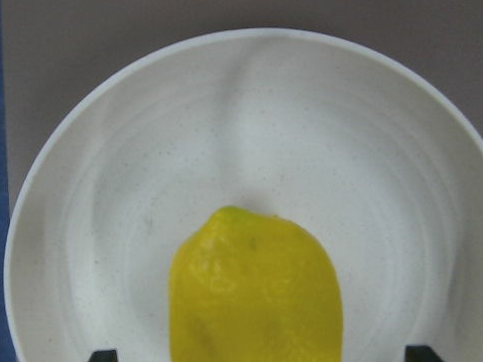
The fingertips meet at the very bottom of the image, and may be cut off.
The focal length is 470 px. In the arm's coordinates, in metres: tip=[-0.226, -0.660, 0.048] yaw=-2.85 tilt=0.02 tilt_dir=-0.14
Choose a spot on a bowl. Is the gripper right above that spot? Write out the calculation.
Bowl: at (306, 128)
Where the gripper would land: (258, 358)
Offset right in the picture ~ 0.024 m
Offset up in the picture ~ 0.079 m
Picture right, in the arm's axes = (cos(yaw), sin(yaw)) = (cos(-2.85), sin(-2.85)) = (-0.958, -0.287)
Picture up, in the arm's axes = (-sin(yaw), cos(yaw)) = (0.287, -0.958)
Move = offset right * picture right + offset up * picture up = 0.024 * (-0.958, -0.287) + 0.079 * (0.287, -0.958) = (0.000, -0.083) m
New position = tip + move = (-0.226, -0.660) + (0.000, -0.083) = (-0.226, -0.743) m
Distance to move = sqrt(0.000**2 + (-0.083)**2) = 0.083 m
Lined up (within 0.02 m)? 0.083 >= 0.02, so no
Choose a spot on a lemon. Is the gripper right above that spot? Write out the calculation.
Lemon: at (256, 311)
Where the gripper would land: (258, 358)
Offset right in the picture ~ -0.001 m
Offset up in the picture ~ 0.022 m
Picture right, in the arm's axes = (cos(yaw), sin(yaw)) = (cos(-2.85), sin(-2.85)) = (-0.958, -0.287)
Picture up, in the arm's axes = (-sin(yaw), cos(yaw)) = (0.287, -0.958)
Move = offset right * picture right + offset up * picture up = -0.001 * (-0.958, -0.287) + 0.022 * (0.287, -0.958) = (0.007, -0.021) m
New position = tip + move = (-0.226, -0.660) + (0.007, -0.021) = (-0.219, -0.681) m
Distance to move = sqrt(0.007**2 + (-0.021)**2) = 0.022 m
Lined up (within 0.02 m)? 0.022 >= 0.02, so no
